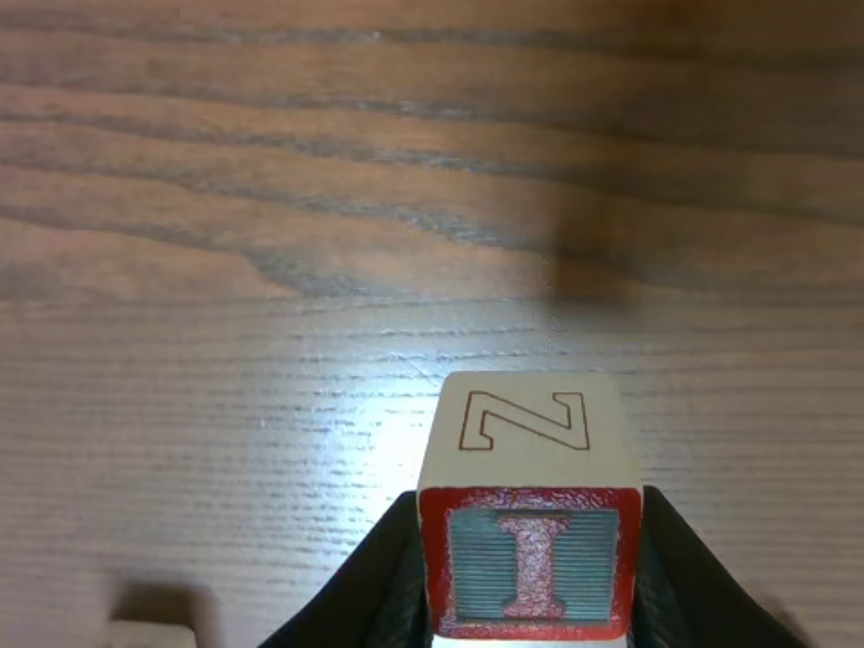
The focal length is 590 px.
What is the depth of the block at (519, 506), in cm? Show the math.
Actual size ≈ 2.9 cm
Edge pixels: (418, 506), (641, 506)
Apparent size = 641 - 418 = 223 px
Distance from the camera = focal length · actual size / apparent size = 590 · 2.9 / 223 = 7.7 cm
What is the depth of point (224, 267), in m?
0.153
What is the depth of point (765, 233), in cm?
13.9
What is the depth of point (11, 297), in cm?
16.0
